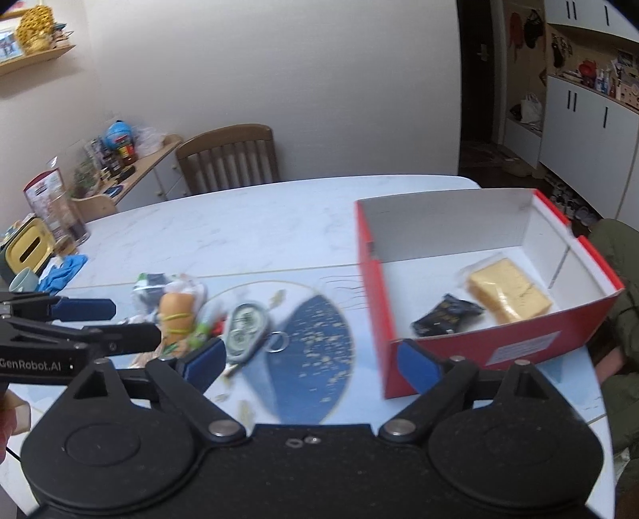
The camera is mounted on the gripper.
Quick check: how far is the blue-and-white printed mat at [316, 351] from the red box at [499, 348]?
It comes to 0.196 m.
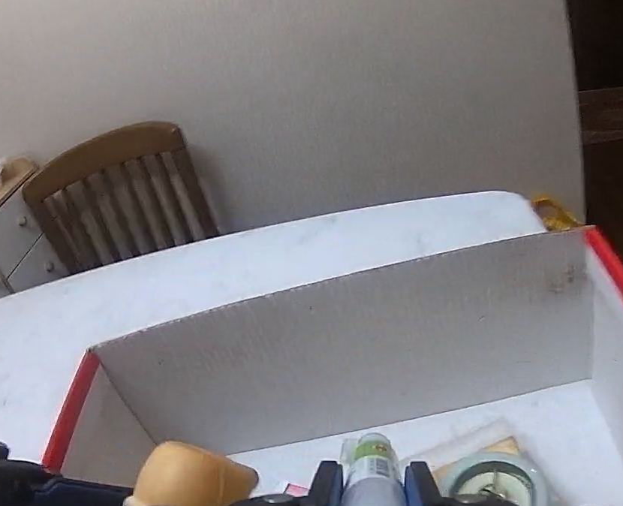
Quick check: how far is the wooden chair at [124, 199] from the toy at [192, 477]?
It comes to 1.175 m.
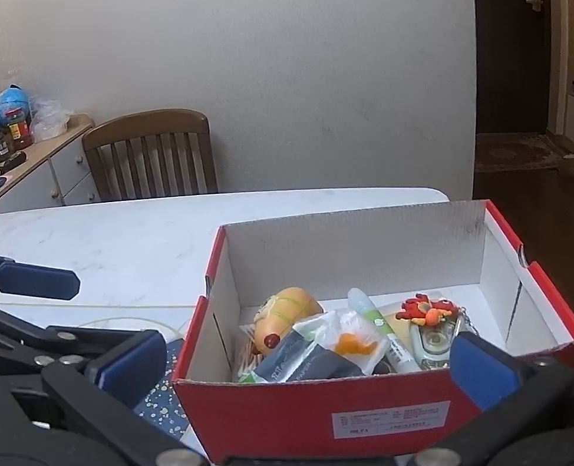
Quick check: how far is the wooden chair at [149, 154] from point [288, 202]?
It comes to 0.847 m.
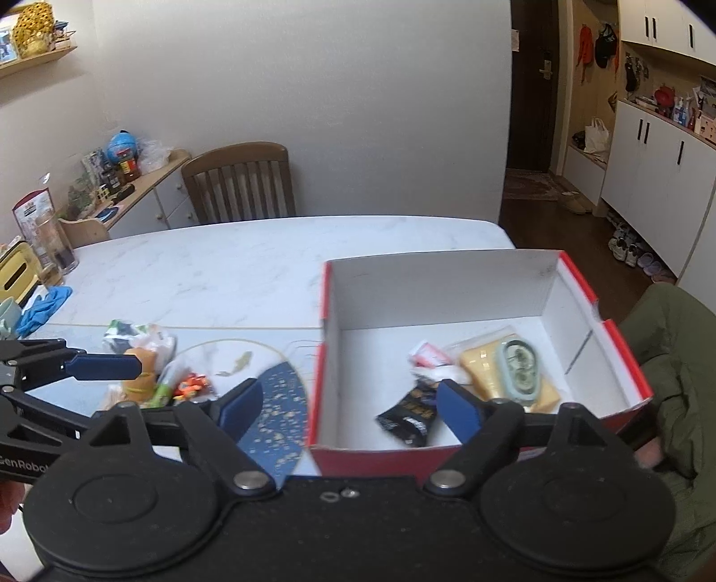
Quick check: how far is the small pink-and-white packet at [430, 356] from the black snack packet at [410, 417]?
It comes to 0.073 m.
